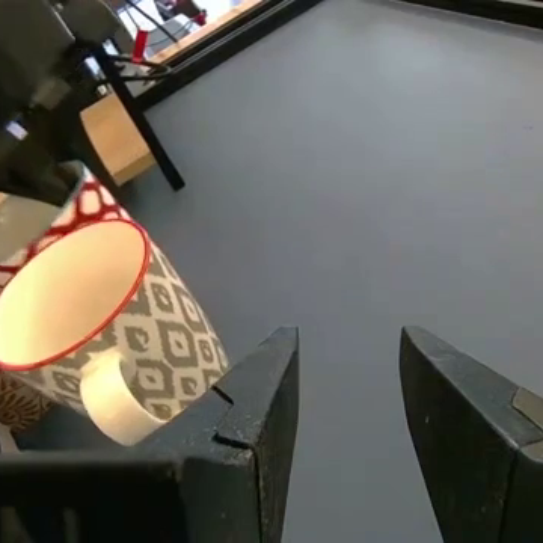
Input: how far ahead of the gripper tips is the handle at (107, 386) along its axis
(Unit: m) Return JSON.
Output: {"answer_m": 0.063}
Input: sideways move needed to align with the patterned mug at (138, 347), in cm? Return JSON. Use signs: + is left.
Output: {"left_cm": 8.3}
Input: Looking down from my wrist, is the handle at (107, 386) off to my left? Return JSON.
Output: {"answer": true}
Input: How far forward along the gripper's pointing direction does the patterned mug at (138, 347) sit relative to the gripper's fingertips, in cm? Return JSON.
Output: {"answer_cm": 7.9}
